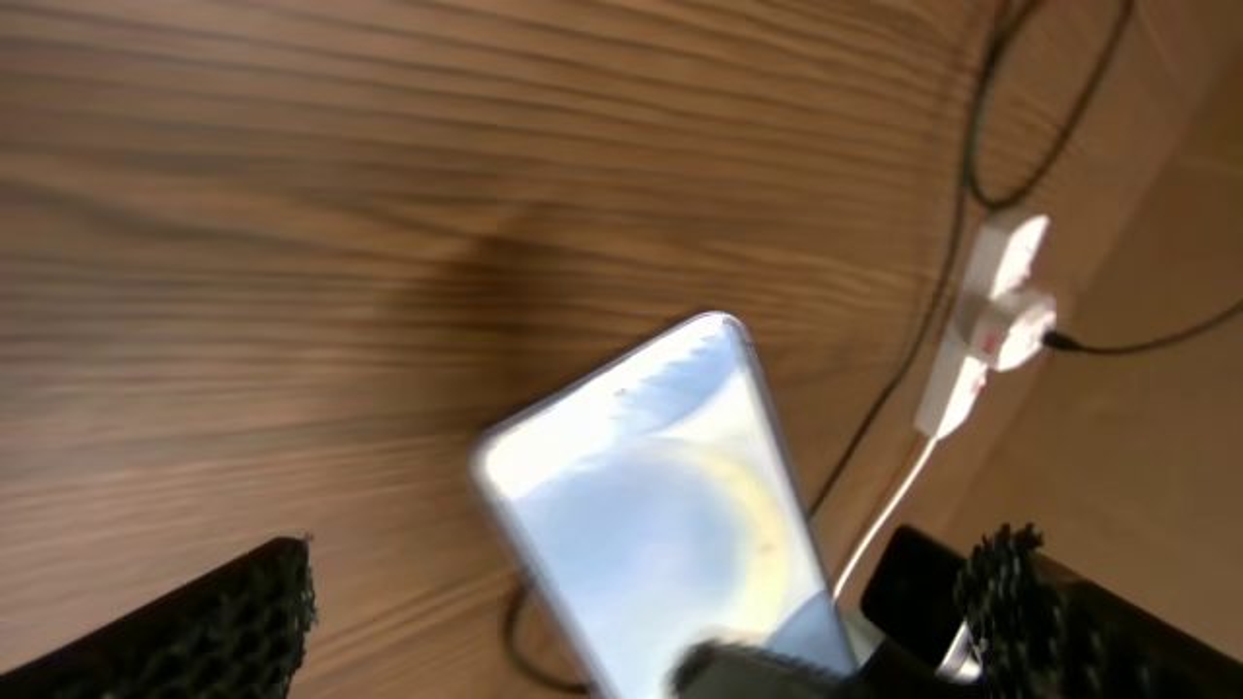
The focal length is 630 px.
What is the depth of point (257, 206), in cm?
15.9
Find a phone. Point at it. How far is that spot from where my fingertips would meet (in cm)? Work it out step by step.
Where the fingertips would meet: at (617, 574), depth ≈ 9.5 cm
Phone: at (632, 474), depth ≈ 15.8 cm
Forward = object depth − fingertip depth = 15.8 − 9.5 = 6.3 cm
Right of the fingertips ≈ 0.3 cm
Down from the fingertips ≈ -0.3 cm
Straight-line distance = √(forward² + right² + down²) = √(6.3² + 0.3² + (-0.3)²) = 6.3 cm
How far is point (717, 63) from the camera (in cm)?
22.9
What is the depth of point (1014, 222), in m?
0.44
